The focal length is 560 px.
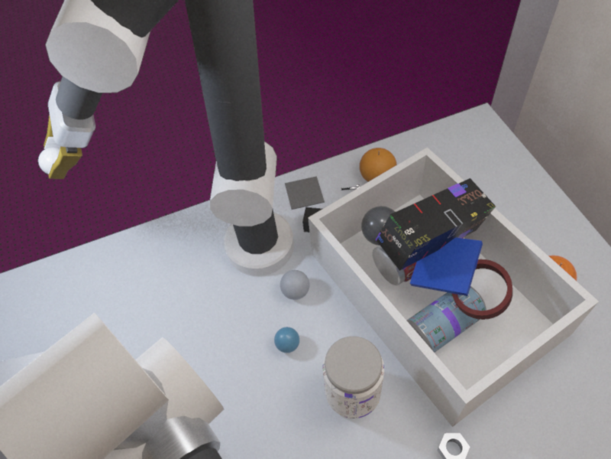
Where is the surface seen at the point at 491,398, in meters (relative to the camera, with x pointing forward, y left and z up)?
(0.871, -0.290, -0.263)

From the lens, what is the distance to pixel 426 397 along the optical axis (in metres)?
0.879

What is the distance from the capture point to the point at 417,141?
1177 millimetres

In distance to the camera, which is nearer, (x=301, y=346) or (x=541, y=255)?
(x=541, y=255)

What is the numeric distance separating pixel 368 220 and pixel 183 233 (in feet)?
1.247

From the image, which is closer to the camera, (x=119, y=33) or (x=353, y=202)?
(x=119, y=33)

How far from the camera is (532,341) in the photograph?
794 millimetres

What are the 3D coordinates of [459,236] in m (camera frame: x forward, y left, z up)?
(0.917, -0.253, -0.012)

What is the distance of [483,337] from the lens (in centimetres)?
92.4

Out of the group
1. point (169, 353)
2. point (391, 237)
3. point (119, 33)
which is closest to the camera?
point (169, 353)

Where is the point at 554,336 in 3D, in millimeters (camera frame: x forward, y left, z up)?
(803, -359, -153)

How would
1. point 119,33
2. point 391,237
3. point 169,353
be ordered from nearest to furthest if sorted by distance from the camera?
1. point 169,353
2. point 119,33
3. point 391,237

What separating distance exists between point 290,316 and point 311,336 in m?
0.053

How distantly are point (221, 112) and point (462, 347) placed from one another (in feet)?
1.775

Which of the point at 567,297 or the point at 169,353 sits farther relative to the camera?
the point at 567,297

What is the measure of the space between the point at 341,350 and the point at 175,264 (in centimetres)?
40.2

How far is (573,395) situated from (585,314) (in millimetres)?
132

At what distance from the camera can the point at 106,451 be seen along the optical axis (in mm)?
452

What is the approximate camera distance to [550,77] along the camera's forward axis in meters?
1.180

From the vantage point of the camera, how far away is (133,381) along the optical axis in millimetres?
441

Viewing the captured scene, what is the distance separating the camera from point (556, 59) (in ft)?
3.750

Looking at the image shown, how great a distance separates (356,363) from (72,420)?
1.452 feet

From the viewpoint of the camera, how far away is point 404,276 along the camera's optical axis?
941mm
